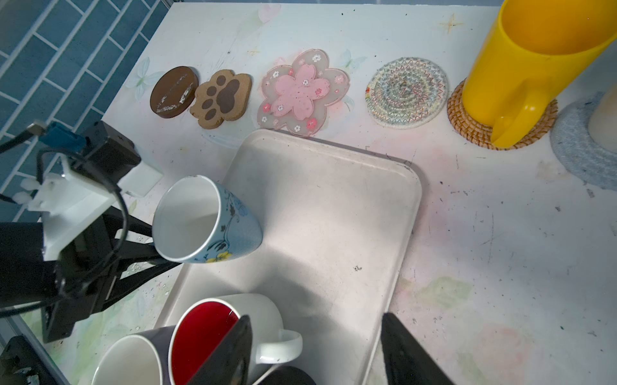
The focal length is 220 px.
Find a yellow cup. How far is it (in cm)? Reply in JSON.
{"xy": [521, 73], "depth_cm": 18.2}
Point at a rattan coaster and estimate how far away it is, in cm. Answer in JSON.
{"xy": [468, 123], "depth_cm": 26.6}
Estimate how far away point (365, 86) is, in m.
0.33
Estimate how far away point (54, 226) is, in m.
0.15
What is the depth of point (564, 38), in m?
0.20
